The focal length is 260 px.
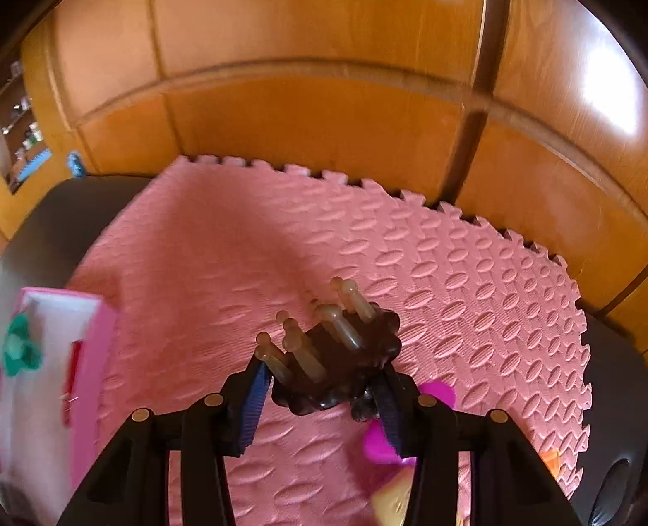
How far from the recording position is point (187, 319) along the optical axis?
17.1cm

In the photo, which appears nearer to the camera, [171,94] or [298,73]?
[298,73]

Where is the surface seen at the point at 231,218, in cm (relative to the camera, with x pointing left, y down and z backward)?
(9.1, -4.5, -23.7)

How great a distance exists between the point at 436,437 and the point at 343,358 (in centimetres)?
4.4

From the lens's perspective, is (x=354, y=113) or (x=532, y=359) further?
(x=354, y=113)

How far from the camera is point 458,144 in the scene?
208mm

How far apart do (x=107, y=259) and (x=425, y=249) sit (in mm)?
327

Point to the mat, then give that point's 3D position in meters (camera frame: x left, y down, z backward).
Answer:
[241,244], at (0.072, -0.017, -0.216)

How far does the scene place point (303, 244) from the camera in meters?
0.218

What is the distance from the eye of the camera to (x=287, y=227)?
0.229 meters

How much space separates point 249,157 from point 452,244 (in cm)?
26.5

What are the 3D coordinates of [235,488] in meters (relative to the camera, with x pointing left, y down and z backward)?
(0.054, 0.136, -0.102)

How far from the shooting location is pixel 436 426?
58 millimetres

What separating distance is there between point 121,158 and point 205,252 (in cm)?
42.1

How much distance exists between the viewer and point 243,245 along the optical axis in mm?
215

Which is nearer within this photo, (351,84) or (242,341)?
(242,341)

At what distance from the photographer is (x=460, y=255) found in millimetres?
217

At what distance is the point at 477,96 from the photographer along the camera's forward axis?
16.3 cm
